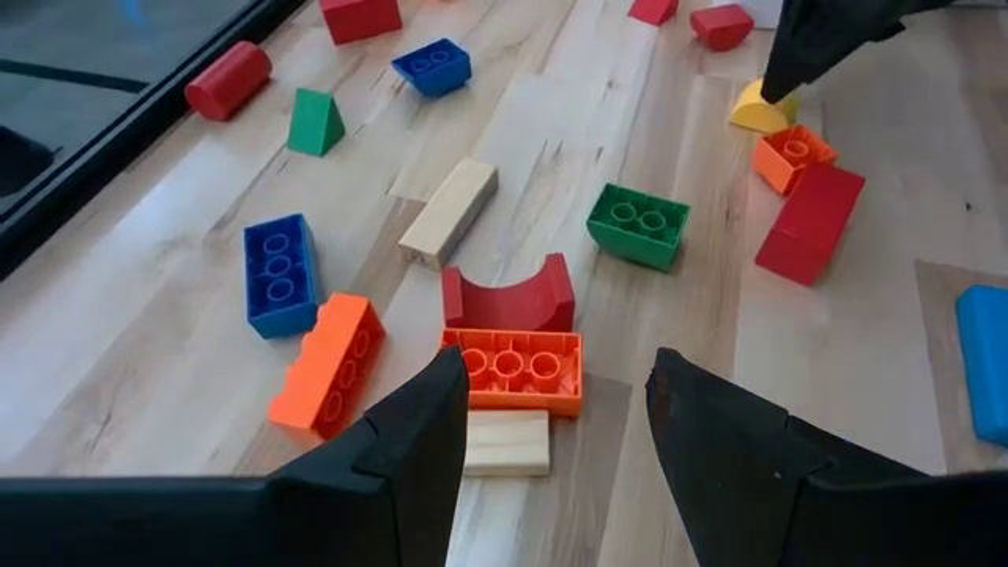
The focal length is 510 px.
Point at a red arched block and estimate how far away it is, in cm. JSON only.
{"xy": [529, 306], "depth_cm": 25.0}
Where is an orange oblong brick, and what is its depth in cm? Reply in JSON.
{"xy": [312, 403], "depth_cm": 20.6}
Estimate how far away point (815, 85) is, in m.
0.361
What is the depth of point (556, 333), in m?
0.226
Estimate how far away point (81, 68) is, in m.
2.049
